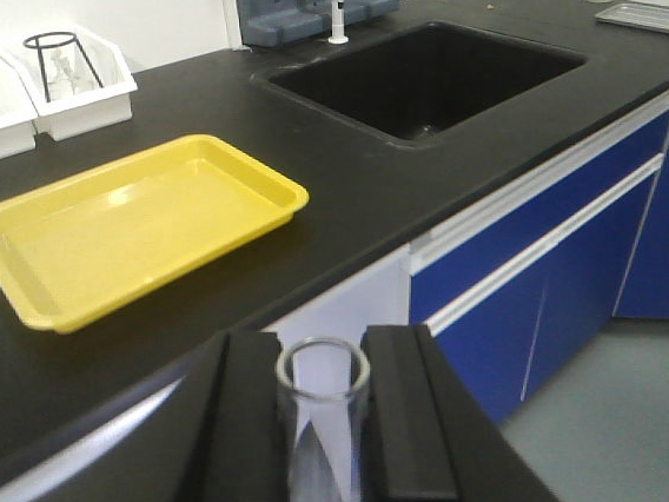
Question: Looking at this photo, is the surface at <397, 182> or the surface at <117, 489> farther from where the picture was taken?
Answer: The surface at <397, 182>

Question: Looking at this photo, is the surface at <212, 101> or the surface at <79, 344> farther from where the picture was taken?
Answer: The surface at <212, 101>

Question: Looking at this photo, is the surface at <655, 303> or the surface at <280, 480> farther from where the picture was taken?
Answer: The surface at <655, 303>

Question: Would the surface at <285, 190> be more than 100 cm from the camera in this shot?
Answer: Nope

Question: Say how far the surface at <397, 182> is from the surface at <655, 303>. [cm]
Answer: 106.6 cm

